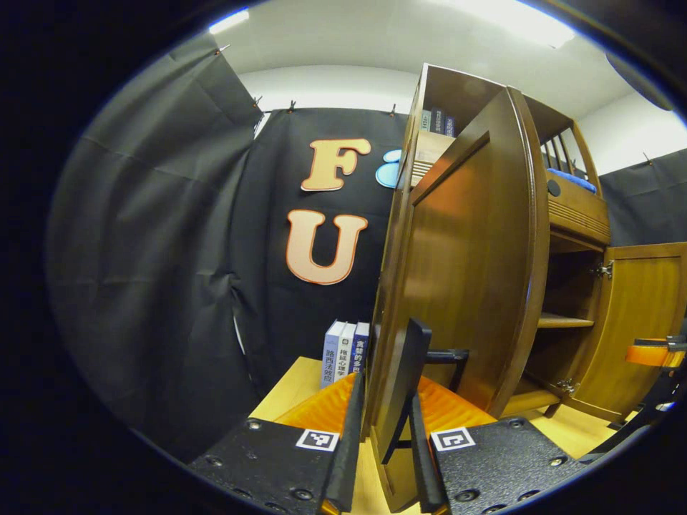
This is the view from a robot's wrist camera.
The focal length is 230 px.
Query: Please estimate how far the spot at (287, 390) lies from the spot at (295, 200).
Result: 0.808 meters
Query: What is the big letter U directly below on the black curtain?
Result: The letter F
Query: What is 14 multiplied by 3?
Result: 42
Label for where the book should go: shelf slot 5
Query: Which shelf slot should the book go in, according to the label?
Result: Shelf slot 5
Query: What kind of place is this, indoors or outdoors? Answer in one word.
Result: Indoors
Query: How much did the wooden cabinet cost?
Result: Can't tell from the photo
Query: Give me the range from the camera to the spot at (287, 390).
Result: 0.566 meters
